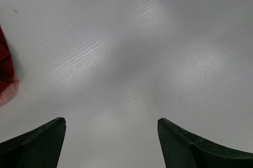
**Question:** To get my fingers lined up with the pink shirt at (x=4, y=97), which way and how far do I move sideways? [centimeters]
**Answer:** 17.0 cm left

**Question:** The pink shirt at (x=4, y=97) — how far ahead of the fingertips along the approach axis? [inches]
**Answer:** ~3.4 in

